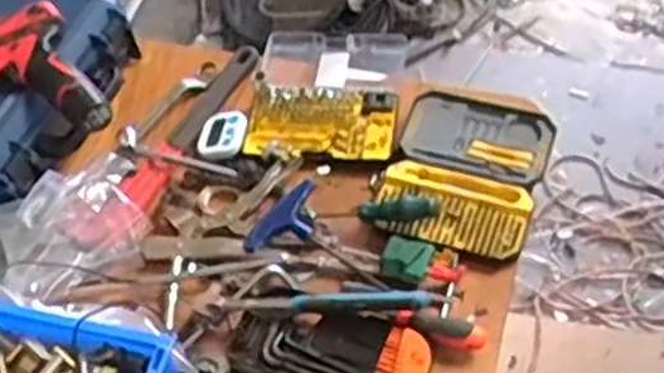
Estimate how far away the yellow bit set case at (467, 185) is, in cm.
107.4
